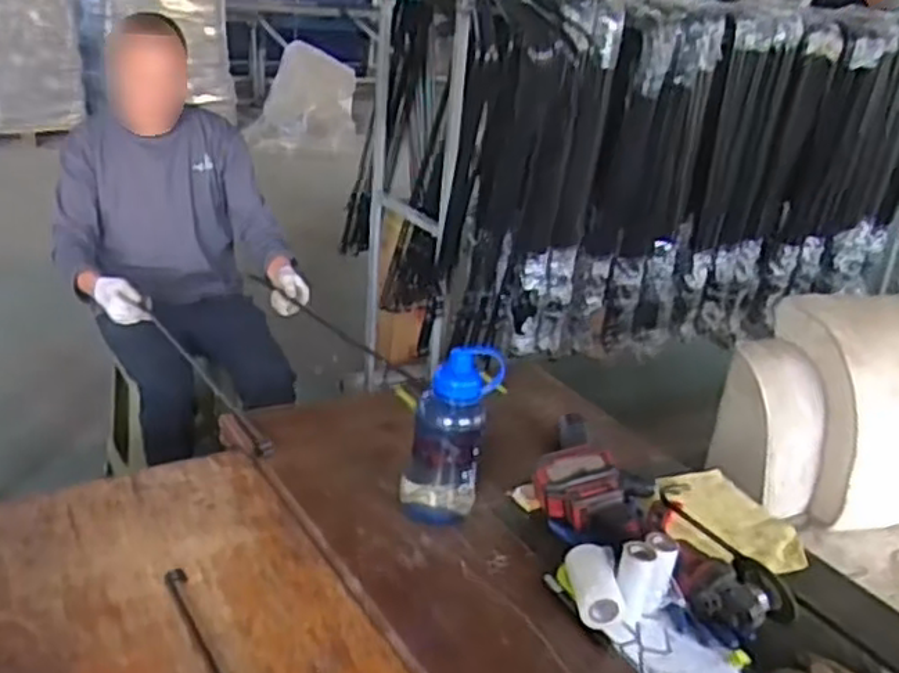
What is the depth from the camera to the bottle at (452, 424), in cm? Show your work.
Edge pixels: (471, 346), (428, 522)
Actual size across the view ≈ 26.7 cm
Size in the image = sqrt((471 - 428)^2 + (522 - 346)^2) = 181 px
Focal length ≈ 870 px
Distance from the camera = focal length * actual size / size in the image = 870 * 26.7 / 181 = 128.3 cm
